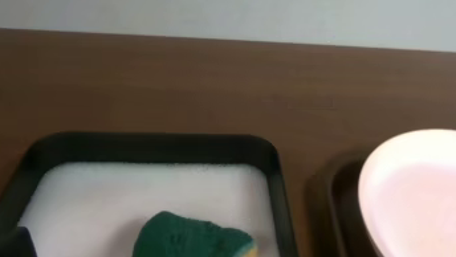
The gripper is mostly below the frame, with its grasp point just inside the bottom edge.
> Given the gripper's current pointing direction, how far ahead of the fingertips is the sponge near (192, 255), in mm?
The axial distance from the jaws to the sponge near (192, 255) is 116 millimeters.
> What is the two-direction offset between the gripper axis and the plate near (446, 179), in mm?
In gripper coordinates, pointing the fingers straight at the plate near (446, 179) calls for a shift of 162 millimeters to the right and 147 millimeters down.
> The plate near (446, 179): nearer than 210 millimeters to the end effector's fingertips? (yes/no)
No
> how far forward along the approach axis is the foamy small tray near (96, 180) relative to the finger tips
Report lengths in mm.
Moving straight along its axis, the tool tip reaches the level of the foamy small tray near (96, 180) after 201 millimeters.
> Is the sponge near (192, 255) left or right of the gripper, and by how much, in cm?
Taken left-right from the claw, the sponge near (192, 255) is located 3.4 centimeters to the left.
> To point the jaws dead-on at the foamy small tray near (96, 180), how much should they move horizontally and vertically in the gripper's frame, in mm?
To line the gripper up with the foamy small tray near (96, 180) in its own frame, it should move 122 millimeters to the left and 135 millimeters down.
